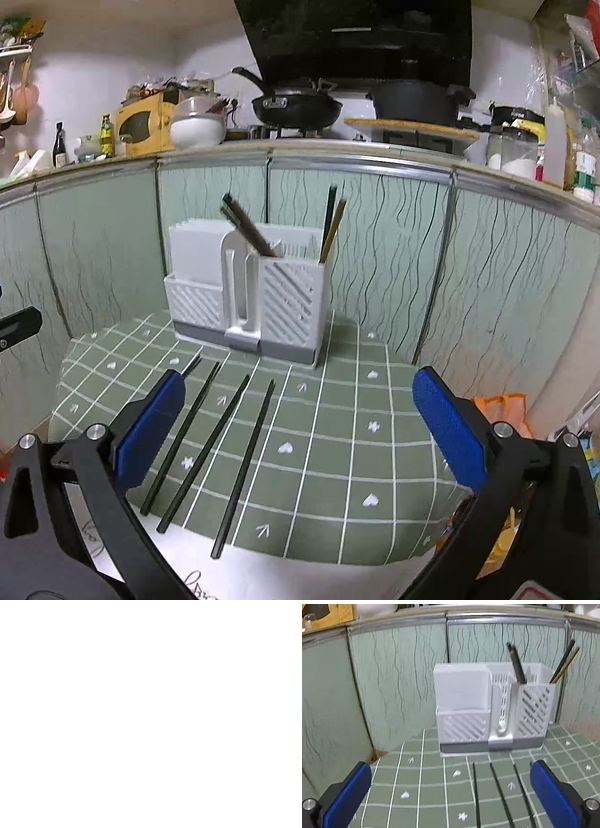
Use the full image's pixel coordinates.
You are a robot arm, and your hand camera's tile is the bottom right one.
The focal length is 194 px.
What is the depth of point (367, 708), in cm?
89.3
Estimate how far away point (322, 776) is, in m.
0.622
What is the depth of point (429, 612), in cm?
64.3
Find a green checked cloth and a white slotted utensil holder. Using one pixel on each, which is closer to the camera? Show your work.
Green checked cloth: at (431, 817), depth: about 28.0 cm
White slotted utensil holder: at (492, 710), depth: about 36.8 cm
Compare the depths: 28.0 < 36.8
Closer to the camera: green checked cloth
